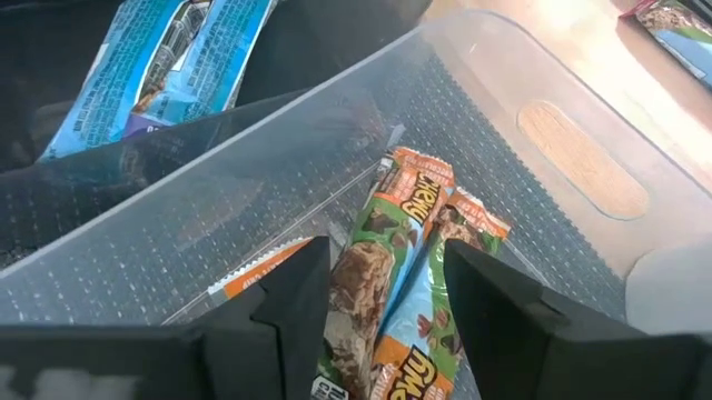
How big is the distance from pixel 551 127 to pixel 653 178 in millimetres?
74

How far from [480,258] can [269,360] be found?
5.6 cm

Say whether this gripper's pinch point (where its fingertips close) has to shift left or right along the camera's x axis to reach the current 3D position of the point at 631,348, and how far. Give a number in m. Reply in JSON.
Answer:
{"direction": "right", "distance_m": 0.022}

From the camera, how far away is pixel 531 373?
63mm

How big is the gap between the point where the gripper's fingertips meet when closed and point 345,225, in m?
0.067

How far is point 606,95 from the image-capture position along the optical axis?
0.823ft

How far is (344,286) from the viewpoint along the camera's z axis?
0.127m

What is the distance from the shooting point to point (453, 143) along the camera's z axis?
0.206 meters

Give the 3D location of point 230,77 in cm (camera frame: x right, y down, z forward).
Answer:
(-5.7, -5.5, 16.2)

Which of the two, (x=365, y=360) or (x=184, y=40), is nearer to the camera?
(x=365, y=360)

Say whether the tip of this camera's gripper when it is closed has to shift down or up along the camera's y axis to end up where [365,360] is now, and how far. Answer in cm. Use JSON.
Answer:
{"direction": "down", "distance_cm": 3.5}

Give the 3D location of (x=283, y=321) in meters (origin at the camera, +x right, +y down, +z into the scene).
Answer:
(-0.013, 0.021, 0.062)

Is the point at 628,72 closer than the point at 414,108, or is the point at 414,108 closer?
the point at 414,108

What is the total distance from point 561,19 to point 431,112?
15.6cm

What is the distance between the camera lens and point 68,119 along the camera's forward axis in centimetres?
14.0

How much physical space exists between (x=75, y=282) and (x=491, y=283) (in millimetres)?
152

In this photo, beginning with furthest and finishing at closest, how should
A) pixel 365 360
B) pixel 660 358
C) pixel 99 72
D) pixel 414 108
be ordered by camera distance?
1. pixel 414 108
2. pixel 99 72
3. pixel 365 360
4. pixel 660 358

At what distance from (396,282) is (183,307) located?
8.7 centimetres

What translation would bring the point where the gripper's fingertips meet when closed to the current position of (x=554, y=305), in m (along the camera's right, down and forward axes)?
(0.026, 0.001, -0.043)

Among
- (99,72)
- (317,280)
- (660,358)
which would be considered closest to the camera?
(660,358)

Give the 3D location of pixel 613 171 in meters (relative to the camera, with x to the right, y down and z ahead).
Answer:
(0.160, -0.017, 0.224)

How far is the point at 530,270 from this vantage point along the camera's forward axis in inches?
7.24

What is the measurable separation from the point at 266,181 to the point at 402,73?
107 mm

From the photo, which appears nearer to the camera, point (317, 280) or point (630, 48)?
point (317, 280)

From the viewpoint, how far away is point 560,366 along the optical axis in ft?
0.181

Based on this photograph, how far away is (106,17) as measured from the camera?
7.53 inches

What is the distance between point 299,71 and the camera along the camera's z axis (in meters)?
0.201
